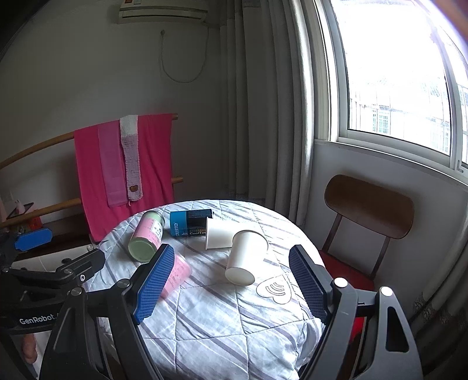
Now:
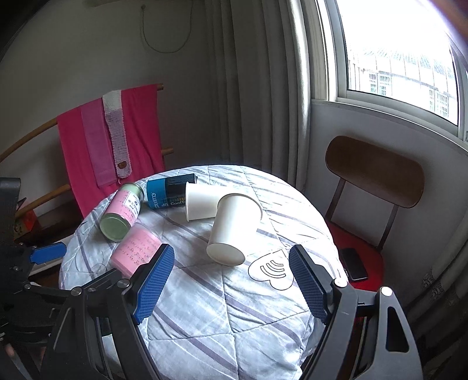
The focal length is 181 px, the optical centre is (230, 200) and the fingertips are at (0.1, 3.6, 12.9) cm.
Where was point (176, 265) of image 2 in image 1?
[198, 284]
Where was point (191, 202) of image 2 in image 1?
[211, 234]
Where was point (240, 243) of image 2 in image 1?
[251, 268]
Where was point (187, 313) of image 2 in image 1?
[209, 320]
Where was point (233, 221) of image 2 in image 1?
[246, 252]
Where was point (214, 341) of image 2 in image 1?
[231, 340]
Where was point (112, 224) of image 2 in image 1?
[140, 246]
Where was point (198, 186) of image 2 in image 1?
[216, 221]
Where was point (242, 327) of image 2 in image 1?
[251, 330]
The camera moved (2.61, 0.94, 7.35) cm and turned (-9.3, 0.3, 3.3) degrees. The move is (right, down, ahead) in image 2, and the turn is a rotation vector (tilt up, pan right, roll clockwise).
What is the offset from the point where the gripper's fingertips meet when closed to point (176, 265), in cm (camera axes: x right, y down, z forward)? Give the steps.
Same point in image 1: (198, 284)
Lens distortion: small
Corrected for the turn = (198, 284) rotated by (9.3, -0.3, -3.3) degrees = (203, 252)
Disparity in x = 203 − 176 = 27 px
Pixels from centre = 203 − 230 = -27 px
Depth = (focal length × move right − pixels from centre × move ahead) ÷ disparity = (181 × 2.61 − (-27) × 7.35) ÷ 27 = (472.41 − (-198.45)) ÷ 27 = 670.86 ÷ 27 = 24.8 cm
Right of the camera ≈ -8.0 cm
Down from the camera ≈ 9.8 cm
From the fingertips = (right, down, depth) − fingertips = (-8.0, 9.8, 24.8) − (0.1, 3.6, 12.9) = (-8.1, 6.2, 11.9) cm
Would the fingertips close on that exact spot? no
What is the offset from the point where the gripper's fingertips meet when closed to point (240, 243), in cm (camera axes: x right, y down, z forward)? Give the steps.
Same point in image 1: (251, 268)
Lens distortion: too large to triangulate
Depth by eye ≈ 21.5 cm
Right of the camera = (x − centre x) × depth ÷ focal length = (240 − 230) × 21.5 ÷ 181 = 1.2 cm
Down from the camera = (y − centre y) × depth ÷ focal length = (243 − 200) × 21.5 ÷ 181 = 5.1 cm
From the fingertips = (right, down, depth) − fingertips = (1.2, 5.1, 21.5) − (0.1, 3.6, 12.9) = (1.1, 1.5, 8.6) cm
Would the fingertips close on that exact spot? no
